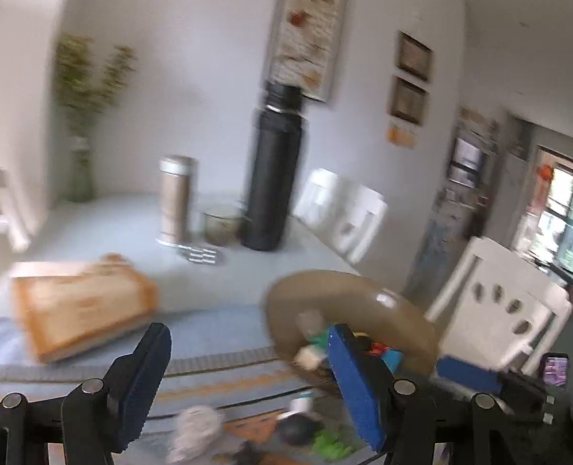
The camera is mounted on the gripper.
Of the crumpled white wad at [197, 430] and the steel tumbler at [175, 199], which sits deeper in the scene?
The steel tumbler.
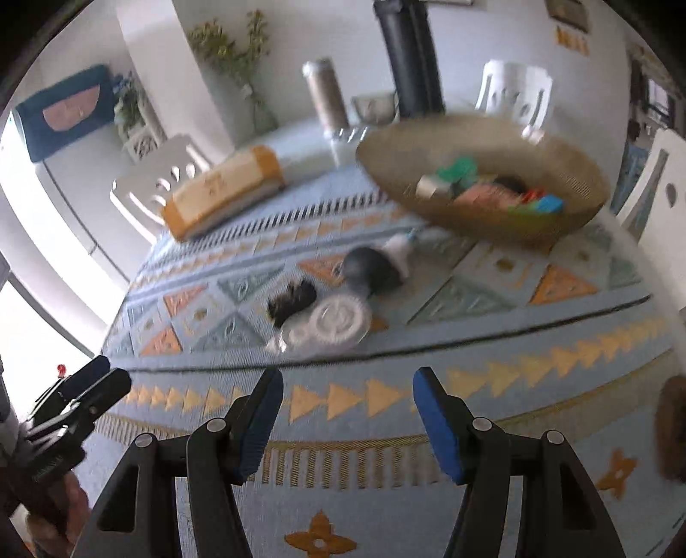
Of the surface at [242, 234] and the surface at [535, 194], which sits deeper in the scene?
The surface at [242, 234].
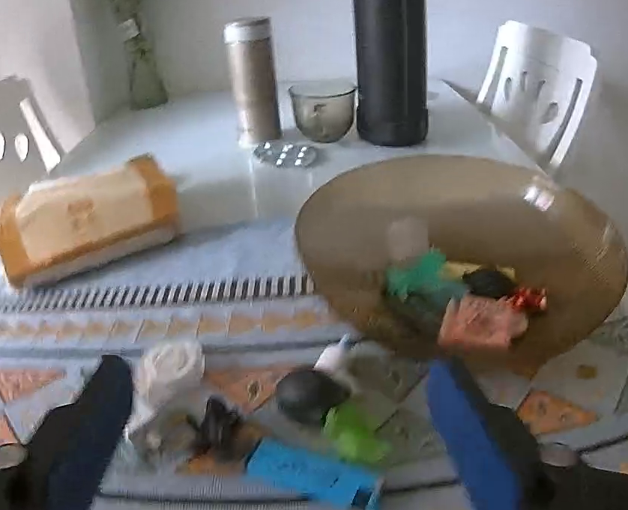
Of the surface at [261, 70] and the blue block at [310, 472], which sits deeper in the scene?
The surface at [261, 70].
